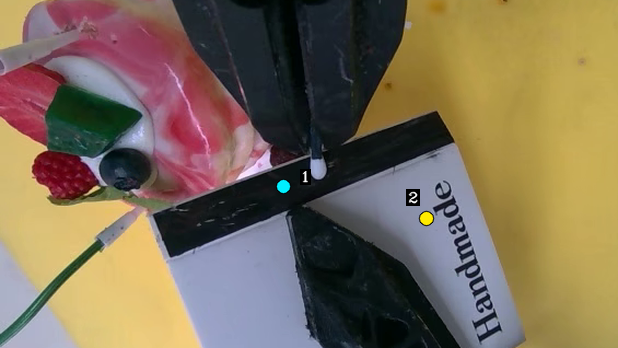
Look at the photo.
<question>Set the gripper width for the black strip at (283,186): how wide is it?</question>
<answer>0.011m</answer>
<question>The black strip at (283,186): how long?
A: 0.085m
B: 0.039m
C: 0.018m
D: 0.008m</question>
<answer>A: 0.085m</answer>
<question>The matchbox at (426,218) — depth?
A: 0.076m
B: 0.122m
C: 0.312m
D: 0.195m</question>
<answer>B: 0.122m</answer>
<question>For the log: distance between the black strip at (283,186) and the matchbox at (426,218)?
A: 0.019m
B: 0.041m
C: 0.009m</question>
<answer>B: 0.041m</answer>
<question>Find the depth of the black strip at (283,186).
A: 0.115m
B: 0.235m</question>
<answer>A: 0.115m</answer>
